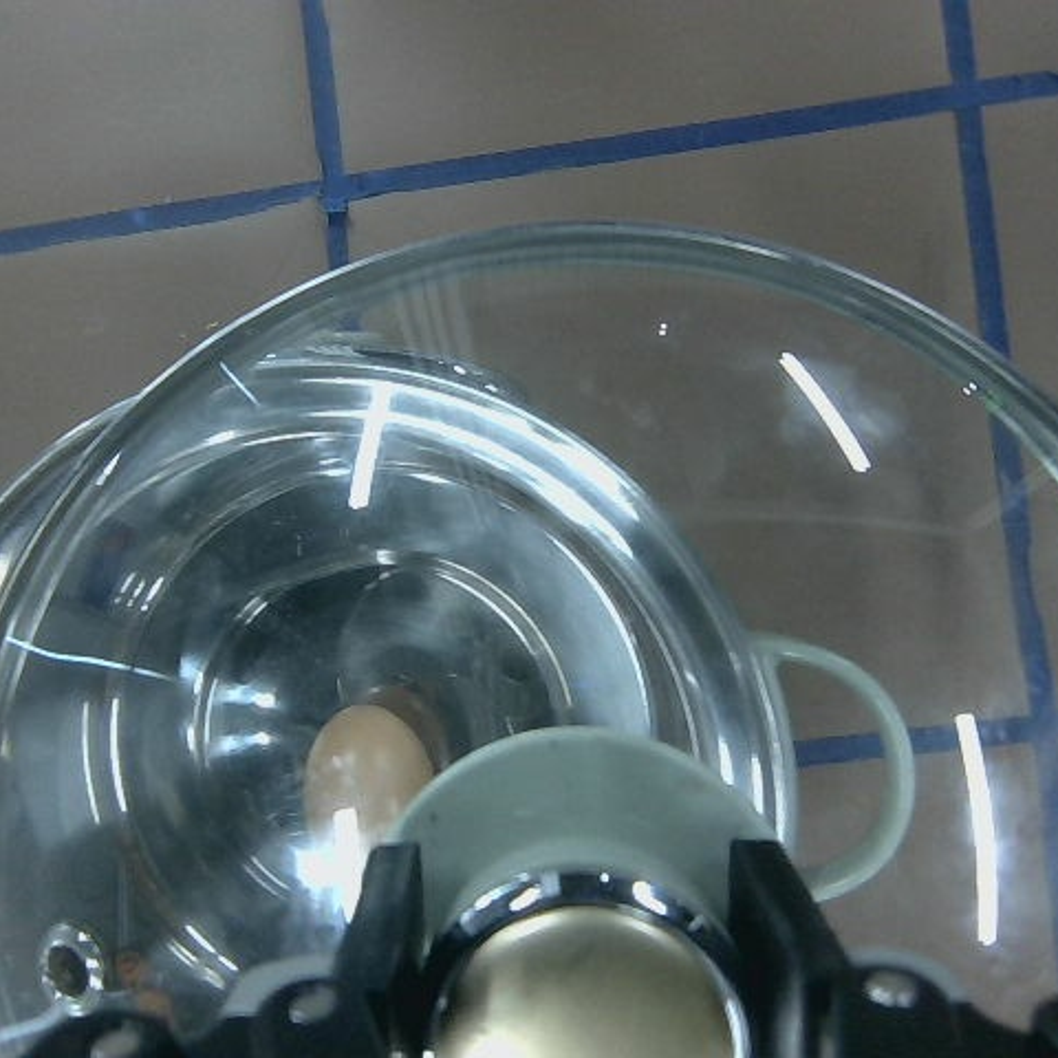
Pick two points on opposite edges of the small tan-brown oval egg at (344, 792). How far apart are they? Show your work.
Physical size ≈ 3.4 cm
Edges: (312, 832), (402, 721)
Size in the image = sqrt((402 - 312)^2 + (832 - 721)^2) = 143 px
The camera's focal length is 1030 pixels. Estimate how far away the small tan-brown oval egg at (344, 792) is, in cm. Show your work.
Distance from the camera = focal length * physical size / size in the image = 1030 * 3.4 / 143 = 24.5 cm
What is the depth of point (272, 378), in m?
0.21
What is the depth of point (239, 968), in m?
0.24
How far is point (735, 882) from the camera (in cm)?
14.8
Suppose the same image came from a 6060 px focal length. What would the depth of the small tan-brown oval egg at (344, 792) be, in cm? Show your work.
Distance from the camera = focal length * physical size / size in the image = 6060 * 3.4 / 143 = 144.1 cm
